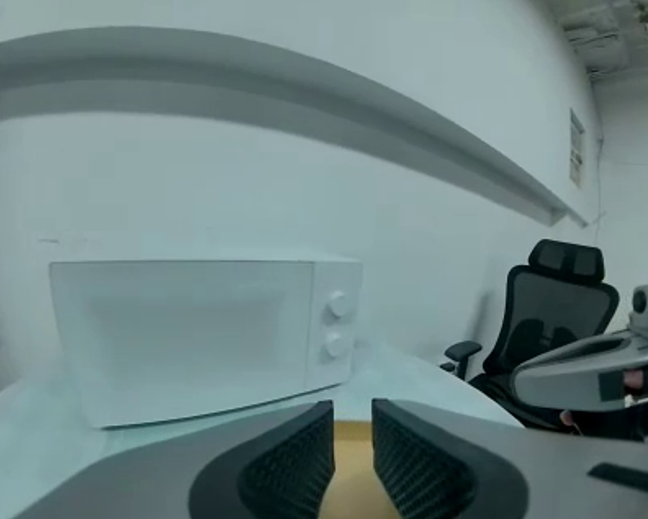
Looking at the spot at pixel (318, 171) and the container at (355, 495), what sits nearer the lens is the container at (355, 495).
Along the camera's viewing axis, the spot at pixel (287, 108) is 667mm out.
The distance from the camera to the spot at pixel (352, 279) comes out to 410mm.
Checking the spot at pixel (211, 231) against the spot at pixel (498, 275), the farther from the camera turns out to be the spot at pixel (498, 275).
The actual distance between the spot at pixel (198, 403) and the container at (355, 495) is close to 255mm.
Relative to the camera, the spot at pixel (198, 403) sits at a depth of 318mm.
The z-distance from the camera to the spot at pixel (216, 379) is 328mm.
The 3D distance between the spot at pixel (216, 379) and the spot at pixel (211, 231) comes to 424mm.
